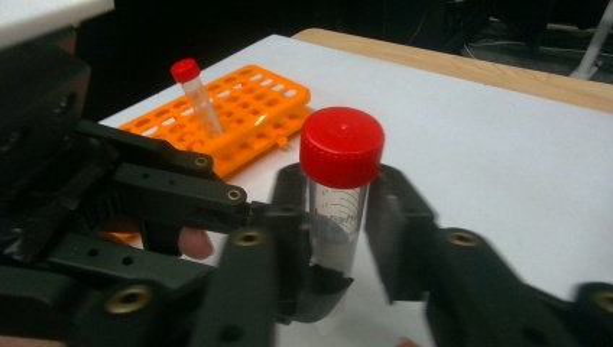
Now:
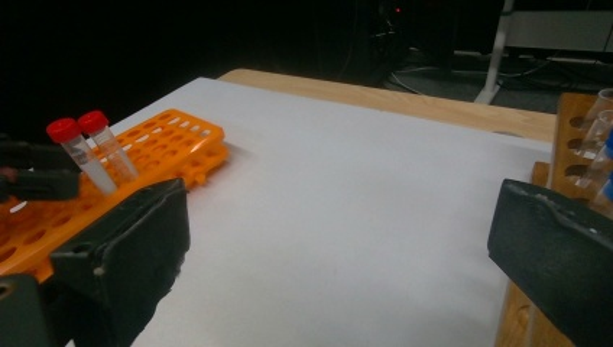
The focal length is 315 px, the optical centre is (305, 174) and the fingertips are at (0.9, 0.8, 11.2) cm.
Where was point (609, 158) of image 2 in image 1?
out of view
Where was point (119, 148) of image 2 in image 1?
[206, 99]
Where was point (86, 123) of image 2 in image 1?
[179, 71]
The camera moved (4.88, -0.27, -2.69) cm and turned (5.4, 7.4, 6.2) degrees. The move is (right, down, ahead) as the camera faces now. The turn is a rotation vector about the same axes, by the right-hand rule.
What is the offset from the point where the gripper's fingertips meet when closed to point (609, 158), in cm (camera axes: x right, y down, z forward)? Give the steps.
Match in image 1: out of view, so can't triangulate
Estimated depth: about 16.2 cm
Right of the camera: about 15.8 cm
Down from the camera: about -0.8 cm
Offset = (right, down, depth) - fingertips = (15.8, -0.8, 16.2) - (0.9, 0.8, 11.2) = (14.9, -1.6, 5.0) cm
Is that point where the fingertips would close? no
